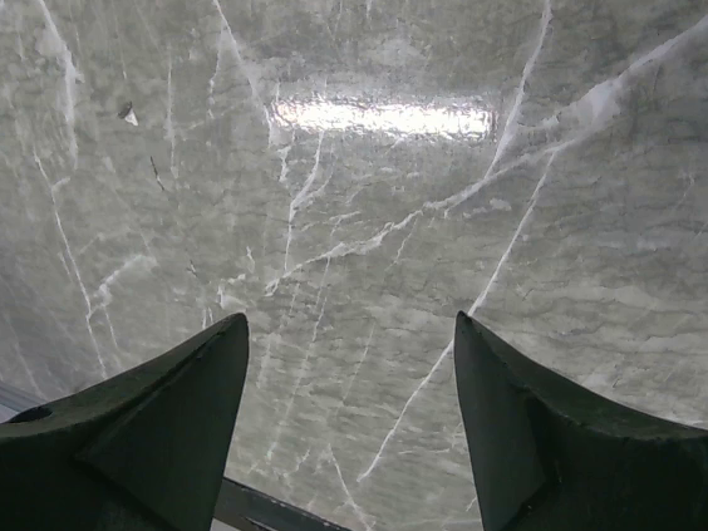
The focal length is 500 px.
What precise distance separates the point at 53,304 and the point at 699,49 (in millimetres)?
514

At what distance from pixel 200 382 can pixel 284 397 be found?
0.286m

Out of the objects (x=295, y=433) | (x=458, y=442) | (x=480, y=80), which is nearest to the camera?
(x=480, y=80)

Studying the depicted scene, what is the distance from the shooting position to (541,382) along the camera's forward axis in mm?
91

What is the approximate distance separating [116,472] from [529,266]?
187 mm

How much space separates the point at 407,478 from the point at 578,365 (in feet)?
0.633

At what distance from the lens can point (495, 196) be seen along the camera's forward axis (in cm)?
20.6

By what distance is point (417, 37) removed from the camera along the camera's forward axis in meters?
0.181

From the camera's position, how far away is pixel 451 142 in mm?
200

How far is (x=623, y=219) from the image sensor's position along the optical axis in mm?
188

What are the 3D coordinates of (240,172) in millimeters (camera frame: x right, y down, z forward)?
(-60, -49, 261)

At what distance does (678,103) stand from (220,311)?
0.291 metres

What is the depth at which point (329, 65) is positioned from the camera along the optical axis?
8.00 inches

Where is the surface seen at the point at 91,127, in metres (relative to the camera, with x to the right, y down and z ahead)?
(-0.154, -0.081, 0.291)

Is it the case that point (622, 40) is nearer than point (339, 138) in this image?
Yes

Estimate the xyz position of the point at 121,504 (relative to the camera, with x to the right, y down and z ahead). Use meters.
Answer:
(-0.035, 0.036, 0.075)

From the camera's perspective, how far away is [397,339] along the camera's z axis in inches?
11.28

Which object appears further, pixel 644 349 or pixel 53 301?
pixel 53 301

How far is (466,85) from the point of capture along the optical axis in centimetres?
18.4

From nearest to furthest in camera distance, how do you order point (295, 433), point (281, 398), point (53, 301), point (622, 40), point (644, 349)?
point (622, 40) → point (644, 349) → point (281, 398) → point (295, 433) → point (53, 301)

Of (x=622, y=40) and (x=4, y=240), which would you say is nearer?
(x=622, y=40)

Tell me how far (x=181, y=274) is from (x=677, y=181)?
0.293m

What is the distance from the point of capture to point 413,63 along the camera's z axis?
0.616 feet
